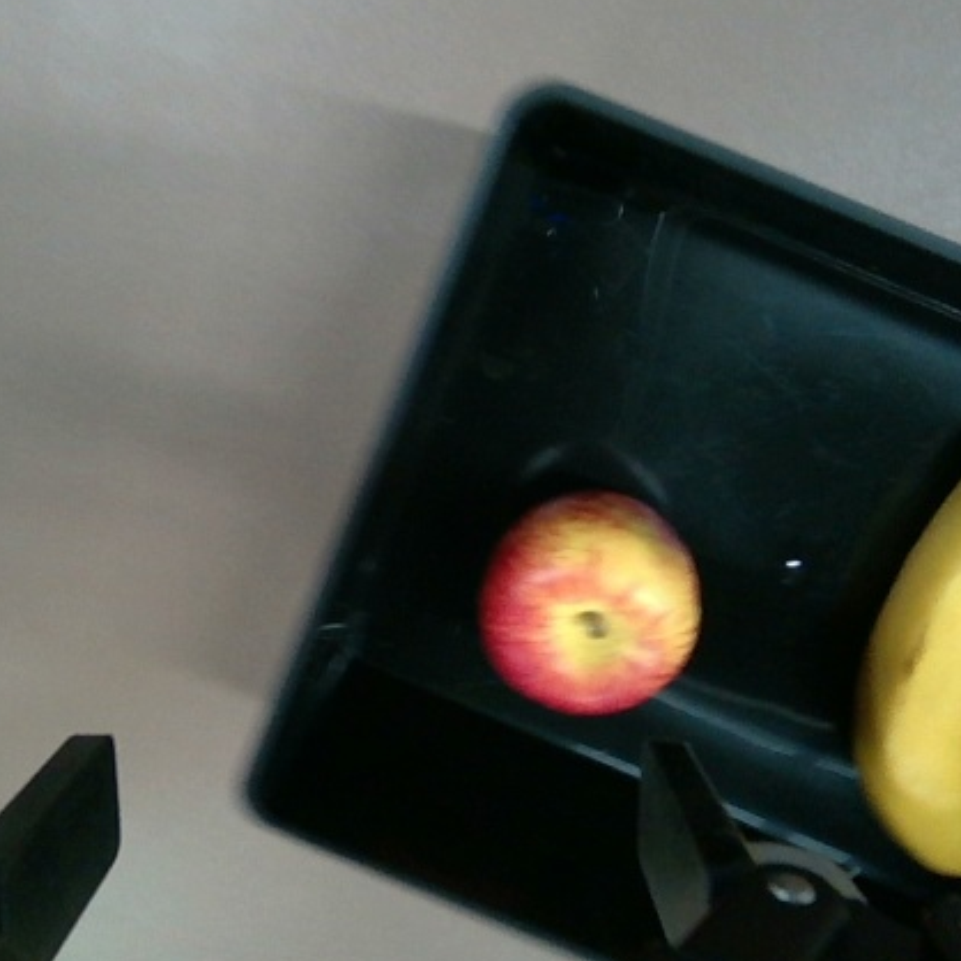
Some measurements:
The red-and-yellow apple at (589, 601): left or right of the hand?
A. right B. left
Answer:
A
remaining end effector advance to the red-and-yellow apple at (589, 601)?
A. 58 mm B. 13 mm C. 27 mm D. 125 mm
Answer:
D
